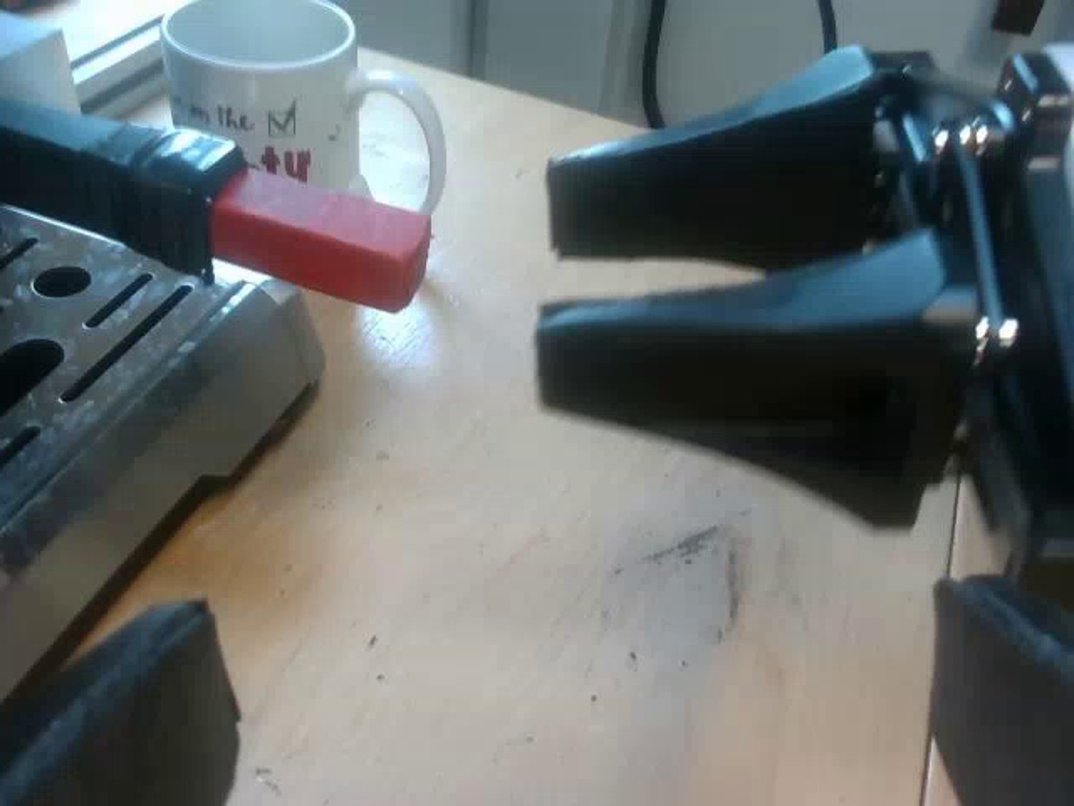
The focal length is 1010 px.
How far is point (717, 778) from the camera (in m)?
0.307
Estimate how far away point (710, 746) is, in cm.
31.4
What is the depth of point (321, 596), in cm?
33.8
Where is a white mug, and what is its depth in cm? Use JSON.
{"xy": [269, 84], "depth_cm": 41.2}
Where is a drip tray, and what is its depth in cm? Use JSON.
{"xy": [151, 361], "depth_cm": 32.8}
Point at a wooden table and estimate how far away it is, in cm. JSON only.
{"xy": [504, 553], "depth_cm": 36.1}
